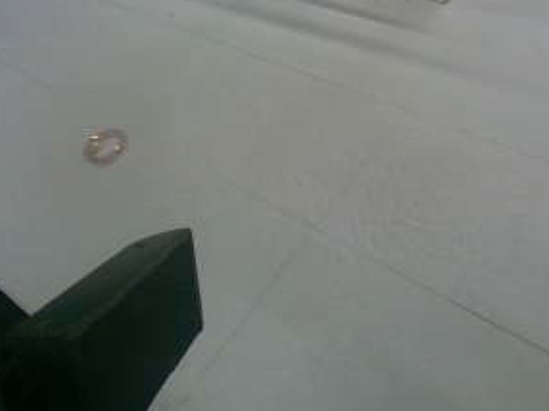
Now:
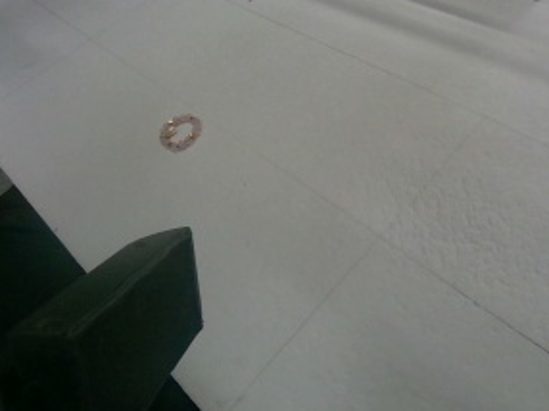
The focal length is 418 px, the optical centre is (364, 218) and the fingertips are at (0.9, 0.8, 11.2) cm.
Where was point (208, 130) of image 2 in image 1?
[135, 142]
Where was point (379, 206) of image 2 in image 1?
[310, 199]
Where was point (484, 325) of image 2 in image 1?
[417, 298]
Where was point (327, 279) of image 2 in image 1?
[265, 273]
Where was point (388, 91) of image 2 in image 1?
[313, 92]
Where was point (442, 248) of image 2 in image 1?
[373, 232]
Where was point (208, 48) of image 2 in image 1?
[130, 63]
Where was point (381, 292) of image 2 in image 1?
[318, 279]
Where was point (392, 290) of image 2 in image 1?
[329, 276]
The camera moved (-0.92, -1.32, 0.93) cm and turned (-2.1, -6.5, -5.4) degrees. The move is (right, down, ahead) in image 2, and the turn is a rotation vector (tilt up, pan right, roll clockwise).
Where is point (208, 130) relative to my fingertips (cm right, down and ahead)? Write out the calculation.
In image 1: (135, 142)
Lens distortion: small
With the camera's turn undone = (135, 142) rotated by (2.1, 6.5, 5.4) degrees = (200, 112)
Parallax in y = 112 − 130 = -18 px
Pixels from centre = 112 − 218 = -106 px
Depth = (focal length × move down − pixels from centre × move ahead) / parallax = (418 × (-1.32) − (-106) × 0.93) / (-18) = (-551.76 − (-98.58)) / (-18) = -453.18 / (-18) = 25.2 cm
Right of the camera = (x − centre x) × depth / focal length = (208 − 364) × 25.2 / 418 = -9.4 cm
Down from the camera = (y − centre y) × depth / focal length = (130 − 218) × 25.2 / 418 = -5.3 cm
From the fingertips = (right, down, depth) − fingertips = (-9.4, -5.3, 25.2) − (0.9, 0.8, 11.2) = (-10.3, -6.1, 14.0) cm
If I closed now, would that point be between the fingertips? no
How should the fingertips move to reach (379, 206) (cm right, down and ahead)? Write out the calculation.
In image 1: (310, 199)
Lens distortion: small
With the camera's turn undone = (310, 199) rotated by (2.1, 6.5, 5.4) degrees = (360, 181)
Parallax in y = 181 − 206 = -25 px
Pixels from centre = 181 − 218 = -37 px
Depth = (focal length × move down − pixels from centre × move ahead) / parallax = (418 × (-1.32) − (-37) × 0.93) / (-25) = (-551.76 − (-34.41)) / (-25) = -517.35 / (-25) = 20.7 cm
Right of the camera = (x − centre x) × depth / focal length = (379 − 364) × 20.7 / 418 = 0.7 cm
Down from the camera = (y − centre y) × depth / focal length = (206 − 218) × 20.7 / 418 = -0.6 cm
From the fingertips = (right, down, depth) − fingertips = (0.7, -0.6, 20.7) − (0.9, 0.8, 11.2) = (-0.2, -1.4, 9.5) cm
If I closed now, would that point be between the fingertips? no
